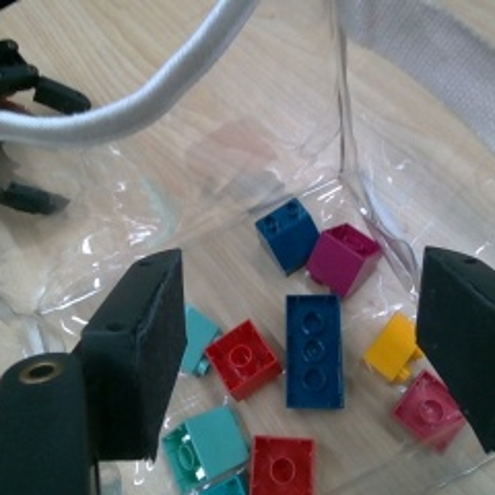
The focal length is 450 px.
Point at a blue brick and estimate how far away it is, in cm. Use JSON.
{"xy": [314, 370], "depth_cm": 25.3}
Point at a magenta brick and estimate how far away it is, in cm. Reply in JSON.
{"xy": [347, 252], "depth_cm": 25.7}
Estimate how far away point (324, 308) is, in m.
0.262
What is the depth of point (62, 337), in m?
0.292
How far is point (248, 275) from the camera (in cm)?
29.6
